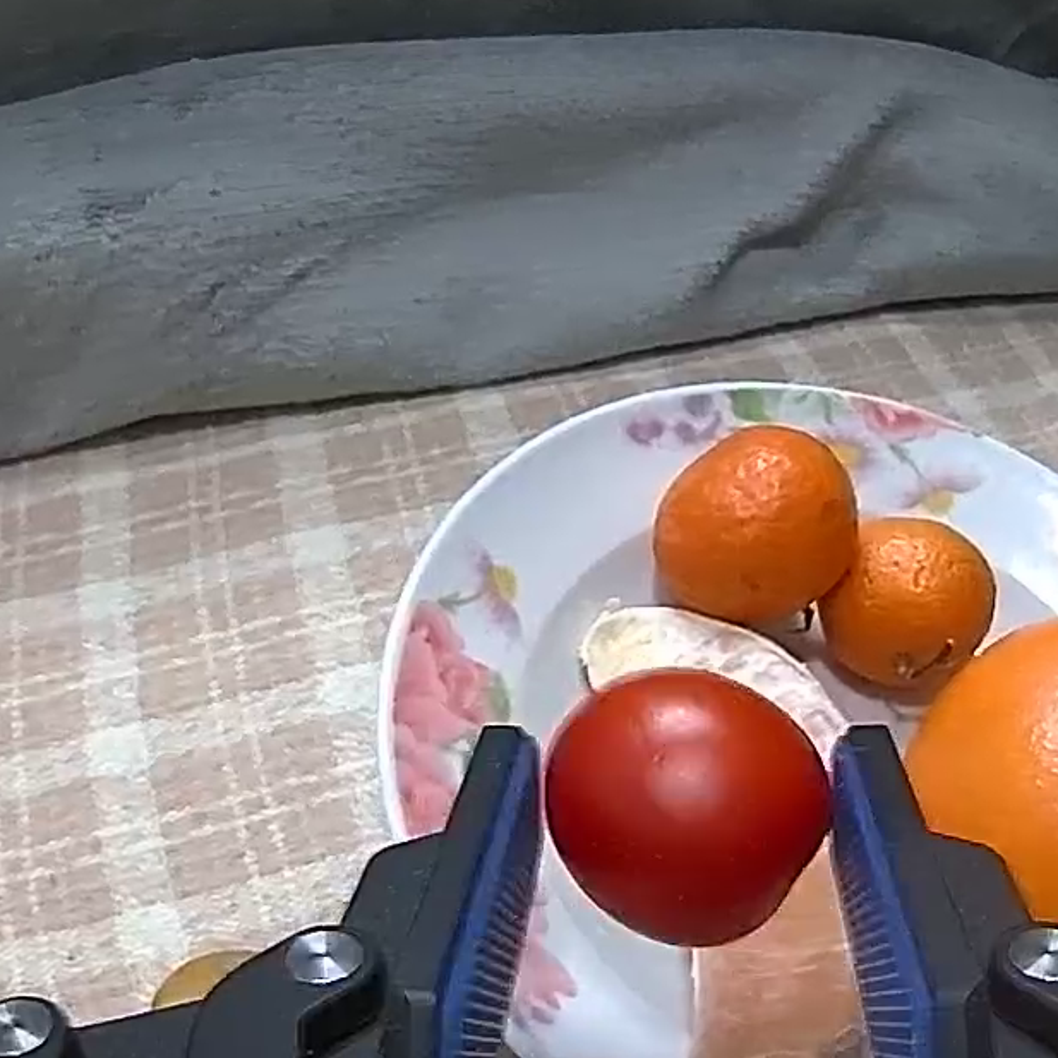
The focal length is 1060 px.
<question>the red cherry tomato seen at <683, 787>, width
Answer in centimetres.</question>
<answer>3.0 centimetres</answer>
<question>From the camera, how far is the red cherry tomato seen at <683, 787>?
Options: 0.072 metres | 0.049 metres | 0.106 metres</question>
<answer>0.106 metres</answer>
